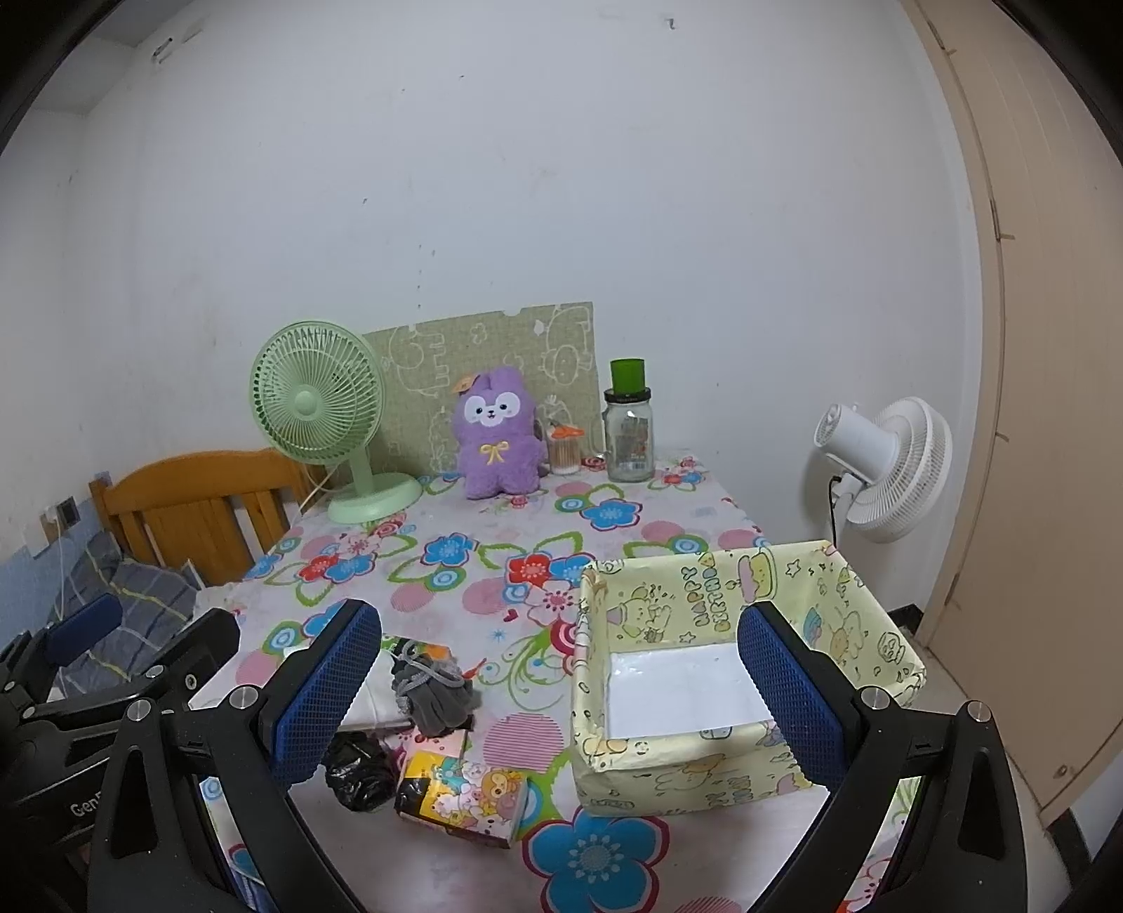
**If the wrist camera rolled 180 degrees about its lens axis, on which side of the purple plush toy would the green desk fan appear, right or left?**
right

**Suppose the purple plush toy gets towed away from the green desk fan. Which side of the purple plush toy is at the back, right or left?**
left

